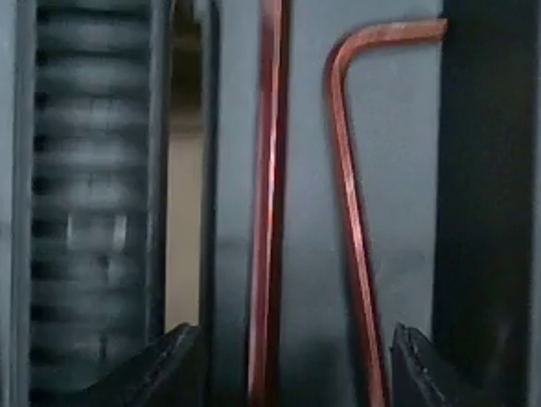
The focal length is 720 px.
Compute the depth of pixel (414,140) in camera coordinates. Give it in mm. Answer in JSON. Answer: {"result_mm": 198}
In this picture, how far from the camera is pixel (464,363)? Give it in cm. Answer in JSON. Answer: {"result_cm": 18.3}
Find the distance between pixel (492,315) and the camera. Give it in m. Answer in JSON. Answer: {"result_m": 0.173}
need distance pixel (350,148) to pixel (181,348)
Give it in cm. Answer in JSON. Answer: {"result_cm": 8.6}
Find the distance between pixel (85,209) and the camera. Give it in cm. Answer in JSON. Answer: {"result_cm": 14.0}
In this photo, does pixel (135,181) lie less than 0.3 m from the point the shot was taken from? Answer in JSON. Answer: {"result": true}
